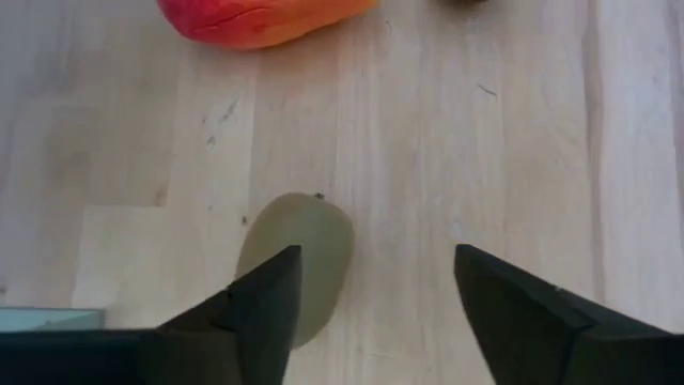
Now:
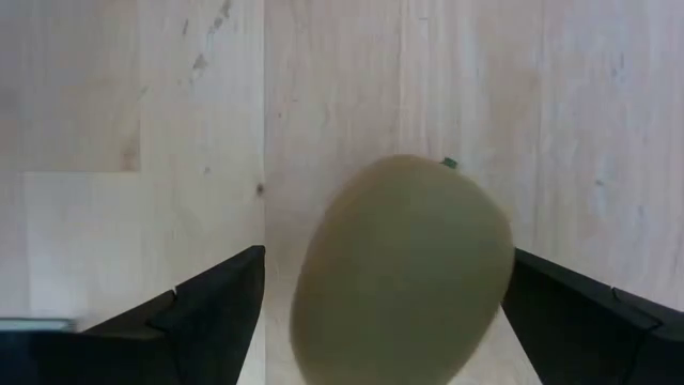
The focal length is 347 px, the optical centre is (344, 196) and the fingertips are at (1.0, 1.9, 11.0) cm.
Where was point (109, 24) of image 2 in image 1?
[156, 114]
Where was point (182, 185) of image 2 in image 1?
[193, 216]
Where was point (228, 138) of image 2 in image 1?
[225, 187]
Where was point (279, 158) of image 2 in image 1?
[258, 201]
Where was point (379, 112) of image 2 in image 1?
[323, 173]
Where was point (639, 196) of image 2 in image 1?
[479, 229]
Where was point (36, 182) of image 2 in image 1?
[94, 212]
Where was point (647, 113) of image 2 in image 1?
[481, 182]
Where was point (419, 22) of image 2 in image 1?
[347, 122]
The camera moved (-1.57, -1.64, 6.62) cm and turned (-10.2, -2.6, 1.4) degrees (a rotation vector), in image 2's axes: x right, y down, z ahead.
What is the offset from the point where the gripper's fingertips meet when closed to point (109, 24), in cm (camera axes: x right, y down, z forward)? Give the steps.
Match in image 1: (156, 114)
Lens distortion: small
Without the rotation = (156, 114) rotated by (10.2, 2.6, -1.4) degrees = (163, 53)
Shift in x = 163 - 109 = 54 px
Pixels from centre = 163 - 344 = -181 px
Depth = (focal length × move right - pixels from centre × move ahead) / shift = (347 × (-1.57) - (-181) × 6.62) / 54 = (-544.79 - (-1198.22)) / 54 = 653.43 / 54 = 12.1 cm
Right of the camera = (x - centre x) × depth / focal length = (109 - 344) × 12.1 / 347 = -8.2 cm
Down from the camera = (y - centre y) × depth / focal length = (24 - 196) × 12.1 / 347 = -6.0 cm
From the fingertips = (right, down, depth) - fingertips = (-8.2, -6.0, 12.1) - (1.0, 1.9, 11.0) = (-9.2, -7.9, 1.1) cm
Between the fingers? no
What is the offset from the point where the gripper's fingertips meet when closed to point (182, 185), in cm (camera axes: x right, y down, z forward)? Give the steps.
Match in image 1: (193, 216)
Lens distortion: small
Without the rotation = (193, 216) rotated by (10.2, 2.6, -1.4) degrees = (211, 158)
Shift in x = 211 - 182 = 29 px
Pixels from centre = 211 - 344 = -133 px
Depth = (focal length × move right - pixels from centre × move ahead) / shift = (347 × (-1.57) - (-133) × 6.62) / 29 = (-544.79 - (-880.46)) / 29 = 335.67 / 29 = 11.6 cm
Right of the camera = (x - centre x) × depth / focal length = (182 - 344) × 11.6 / 347 = -5.4 cm
Down from the camera = (y - centre y) × depth / focal length = (185 - 196) × 11.6 / 347 = -0.4 cm
From the fingertips = (right, down, depth) - fingertips = (-5.4, -0.4, 11.6) - (1.0, 1.9, 11.0) = (-6.4, -2.3, 0.6) cm
Between the fingers? no
